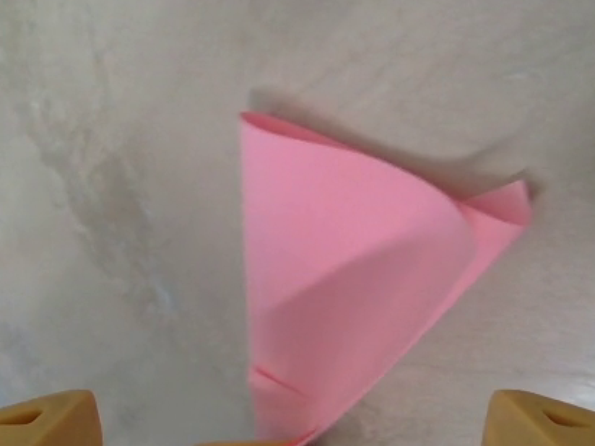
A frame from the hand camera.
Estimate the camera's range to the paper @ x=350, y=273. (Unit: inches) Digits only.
6.6

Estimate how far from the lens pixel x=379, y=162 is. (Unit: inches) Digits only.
5.7

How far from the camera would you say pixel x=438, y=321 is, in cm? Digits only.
15.3

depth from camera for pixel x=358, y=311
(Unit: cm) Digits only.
17.2

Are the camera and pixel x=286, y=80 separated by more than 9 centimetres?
yep

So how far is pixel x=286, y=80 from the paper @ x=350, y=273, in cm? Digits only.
5.9

